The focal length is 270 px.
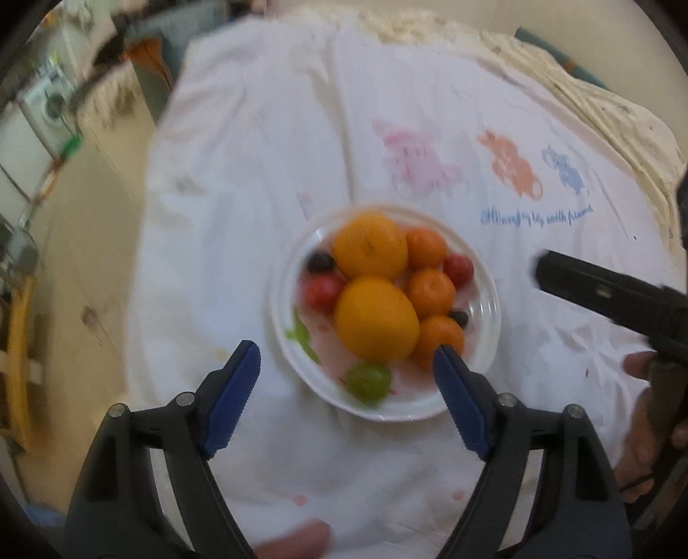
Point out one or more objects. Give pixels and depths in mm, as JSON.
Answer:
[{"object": "white cloth", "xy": [266, 180], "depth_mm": 259}, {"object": "green grape", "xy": [369, 380], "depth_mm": 169}, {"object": "white plate", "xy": [486, 318], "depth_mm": 214}]

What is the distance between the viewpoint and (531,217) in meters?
0.287

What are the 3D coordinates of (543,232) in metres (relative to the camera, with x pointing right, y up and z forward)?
(0.264, 0.059, 0.279)

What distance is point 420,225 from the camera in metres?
0.253

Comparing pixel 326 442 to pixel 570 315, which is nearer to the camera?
pixel 326 442

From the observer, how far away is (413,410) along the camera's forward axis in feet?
0.559

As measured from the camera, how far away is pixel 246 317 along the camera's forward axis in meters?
0.192

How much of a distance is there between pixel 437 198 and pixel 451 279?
110mm

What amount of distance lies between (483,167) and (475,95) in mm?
260

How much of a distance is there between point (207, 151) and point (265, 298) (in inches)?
7.76

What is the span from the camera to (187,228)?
0.686ft

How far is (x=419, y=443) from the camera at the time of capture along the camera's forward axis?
177mm

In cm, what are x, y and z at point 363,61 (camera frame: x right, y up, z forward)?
(3.6, 43.7, 40.9)

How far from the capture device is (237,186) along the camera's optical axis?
0.801ft

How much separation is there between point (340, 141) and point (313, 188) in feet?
0.285

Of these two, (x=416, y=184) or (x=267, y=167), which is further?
(x=416, y=184)

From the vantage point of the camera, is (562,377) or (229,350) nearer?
(229,350)

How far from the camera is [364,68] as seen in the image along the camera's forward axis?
1.295ft
